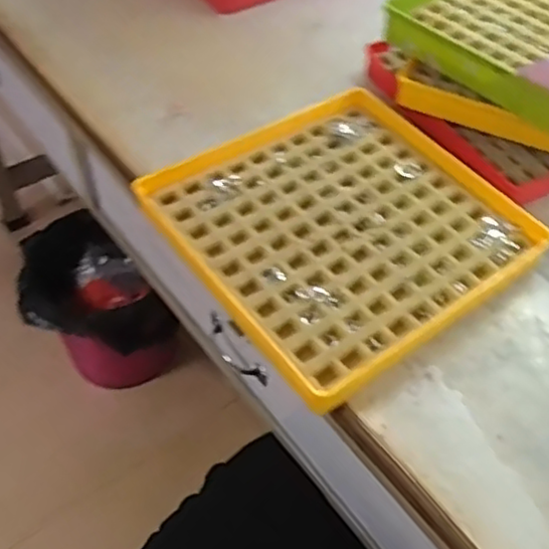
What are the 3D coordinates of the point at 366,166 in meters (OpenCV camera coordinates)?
(0.092, -0.107, 0.661)

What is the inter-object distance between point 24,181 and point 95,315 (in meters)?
0.583

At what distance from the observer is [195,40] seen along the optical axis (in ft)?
2.701

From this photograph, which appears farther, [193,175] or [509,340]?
[193,175]

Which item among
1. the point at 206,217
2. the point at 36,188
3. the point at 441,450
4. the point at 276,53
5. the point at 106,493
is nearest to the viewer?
the point at 441,450

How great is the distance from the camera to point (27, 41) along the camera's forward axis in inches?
31.94

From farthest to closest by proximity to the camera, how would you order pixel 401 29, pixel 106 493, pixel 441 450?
1. pixel 106 493
2. pixel 401 29
3. pixel 441 450

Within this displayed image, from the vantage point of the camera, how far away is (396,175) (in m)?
0.653

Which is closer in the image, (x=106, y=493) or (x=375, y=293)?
(x=375, y=293)

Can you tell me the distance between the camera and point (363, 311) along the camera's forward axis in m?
0.552

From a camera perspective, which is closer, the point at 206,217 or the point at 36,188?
the point at 206,217

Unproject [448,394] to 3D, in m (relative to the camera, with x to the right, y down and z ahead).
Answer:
(0.136, 0.092, 0.523)

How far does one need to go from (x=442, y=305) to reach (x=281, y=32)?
0.443 meters

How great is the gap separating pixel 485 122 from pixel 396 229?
164 mm

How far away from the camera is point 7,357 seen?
1.317m

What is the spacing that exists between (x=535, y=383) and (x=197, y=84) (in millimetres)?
485

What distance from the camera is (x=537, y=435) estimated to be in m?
0.501

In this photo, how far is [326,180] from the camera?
25.57 inches

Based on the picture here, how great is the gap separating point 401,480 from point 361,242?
204mm

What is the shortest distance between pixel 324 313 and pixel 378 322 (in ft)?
0.144

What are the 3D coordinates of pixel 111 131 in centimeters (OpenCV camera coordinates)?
(-17.0, -15.4, 74.1)

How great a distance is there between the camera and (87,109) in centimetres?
74.1

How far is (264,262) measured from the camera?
1.912ft
